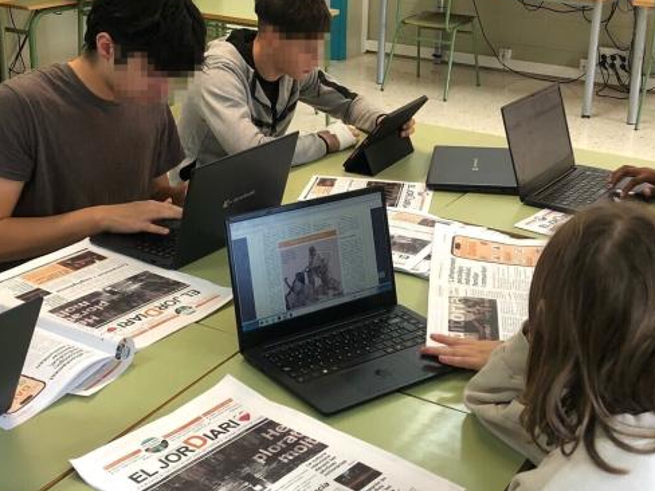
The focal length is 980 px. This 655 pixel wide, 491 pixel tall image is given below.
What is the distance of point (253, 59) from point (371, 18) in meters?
4.93

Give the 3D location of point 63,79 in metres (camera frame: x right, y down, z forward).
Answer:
(-0.55, -0.35, 2.02)

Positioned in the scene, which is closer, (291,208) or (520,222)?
(291,208)

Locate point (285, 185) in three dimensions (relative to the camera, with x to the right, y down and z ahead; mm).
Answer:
(-94, -134, 2176)

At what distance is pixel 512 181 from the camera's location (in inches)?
93.9

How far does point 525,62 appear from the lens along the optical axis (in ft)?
22.3

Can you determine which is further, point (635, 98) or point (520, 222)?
point (635, 98)

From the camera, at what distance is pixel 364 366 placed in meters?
1.57

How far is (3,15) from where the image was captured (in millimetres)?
5303

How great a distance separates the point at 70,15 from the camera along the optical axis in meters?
5.95

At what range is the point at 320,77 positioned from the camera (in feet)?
9.32

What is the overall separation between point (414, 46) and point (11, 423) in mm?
6176

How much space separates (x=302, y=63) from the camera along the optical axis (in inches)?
99.6

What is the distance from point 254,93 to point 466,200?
0.68 metres

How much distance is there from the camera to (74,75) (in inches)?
80.0

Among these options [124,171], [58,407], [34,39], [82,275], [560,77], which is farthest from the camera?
[560,77]

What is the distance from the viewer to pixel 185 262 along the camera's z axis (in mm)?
1896

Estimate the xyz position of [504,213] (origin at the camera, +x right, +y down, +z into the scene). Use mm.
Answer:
(405, -73, 2240)

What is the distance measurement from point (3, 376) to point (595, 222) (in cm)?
83

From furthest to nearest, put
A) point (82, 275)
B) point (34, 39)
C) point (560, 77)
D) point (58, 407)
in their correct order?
1. point (560, 77)
2. point (34, 39)
3. point (82, 275)
4. point (58, 407)

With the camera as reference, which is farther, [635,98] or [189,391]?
[635,98]

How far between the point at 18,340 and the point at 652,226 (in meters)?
0.84

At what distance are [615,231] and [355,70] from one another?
596 cm
